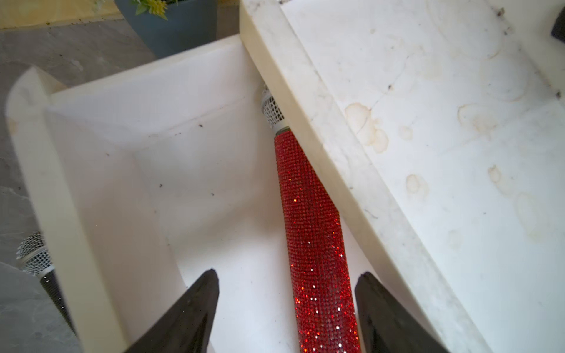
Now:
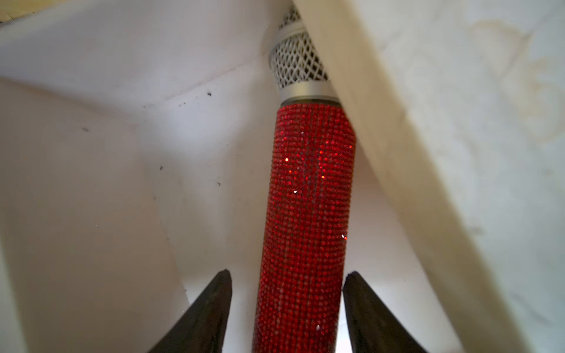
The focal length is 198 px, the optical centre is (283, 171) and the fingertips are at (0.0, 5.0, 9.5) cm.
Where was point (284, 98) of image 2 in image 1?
[278, 128]
